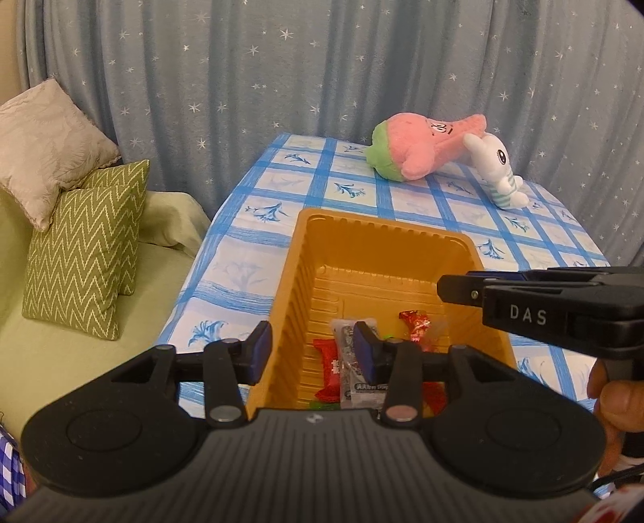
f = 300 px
Which is more close to camera, the spot at pixel (x=217, y=485) or the spot at pixel (x=504, y=382)?
A: the spot at pixel (x=217, y=485)
B: the spot at pixel (x=504, y=382)
A
The spot at pixel (x=504, y=382) is how far from the spot at pixel (x=316, y=13)?
A: 0.78 m
B: 1.13 m
A
between the spot at pixel (x=448, y=246) and the spot at pixel (x=316, y=13) which is further from camera
A: the spot at pixel (x=448, y=246)
B: the spot at pixel (x=316, y=13)
B
